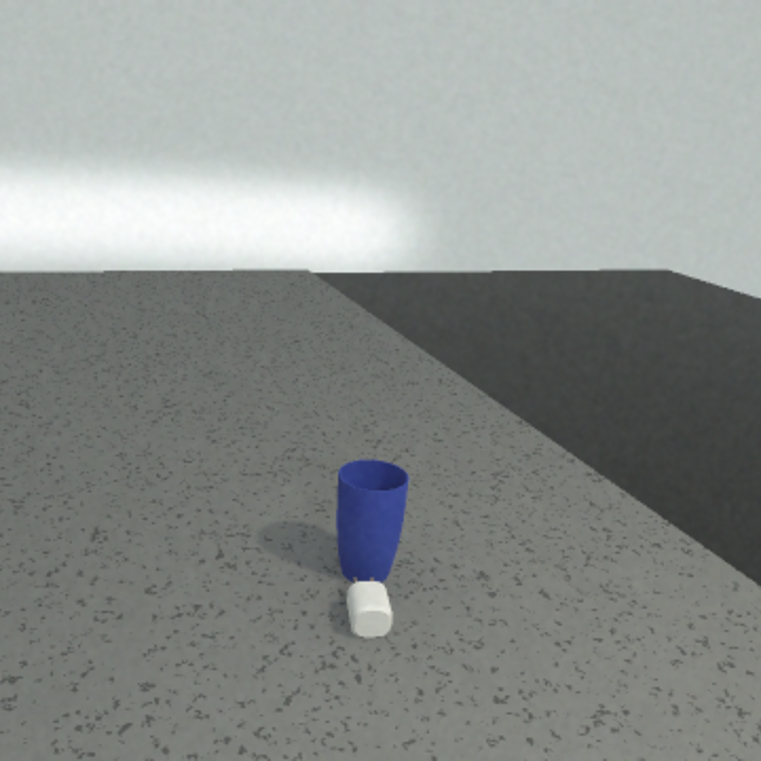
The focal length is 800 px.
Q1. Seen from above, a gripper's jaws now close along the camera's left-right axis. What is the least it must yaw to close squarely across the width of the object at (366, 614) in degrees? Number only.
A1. 10

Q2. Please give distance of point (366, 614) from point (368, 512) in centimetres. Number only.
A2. 7.5

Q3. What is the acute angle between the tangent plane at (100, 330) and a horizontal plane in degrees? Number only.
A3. 0

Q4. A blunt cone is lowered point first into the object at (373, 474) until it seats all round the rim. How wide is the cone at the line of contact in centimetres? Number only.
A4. 5.1

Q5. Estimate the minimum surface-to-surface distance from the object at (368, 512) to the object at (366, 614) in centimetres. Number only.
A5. 1.0

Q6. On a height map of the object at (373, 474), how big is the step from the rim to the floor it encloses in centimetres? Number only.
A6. 8.3

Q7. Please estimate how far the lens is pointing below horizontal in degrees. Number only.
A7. 20

